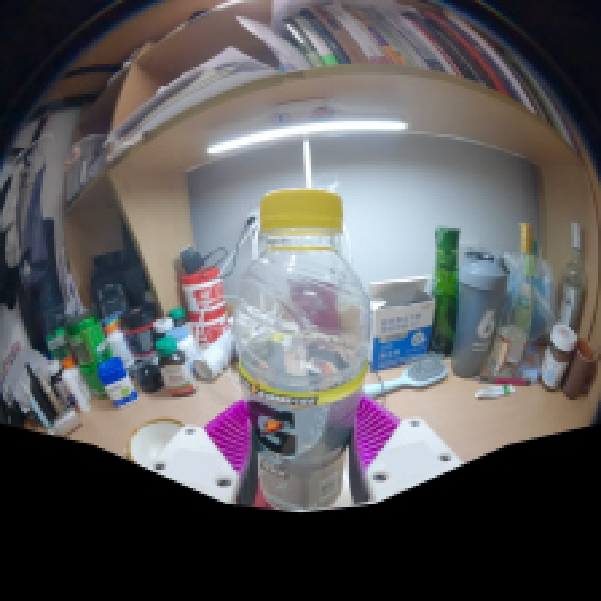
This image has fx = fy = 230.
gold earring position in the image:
not visible
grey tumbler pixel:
column 478, row 309
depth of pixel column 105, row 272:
47.8 centimetres
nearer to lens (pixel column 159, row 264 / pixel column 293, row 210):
pixel column 293, row 210
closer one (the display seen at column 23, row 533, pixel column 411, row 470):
display not found
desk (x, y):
column 470, row 417
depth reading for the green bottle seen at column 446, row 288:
37.9 centimetres
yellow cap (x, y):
column 304, row 213
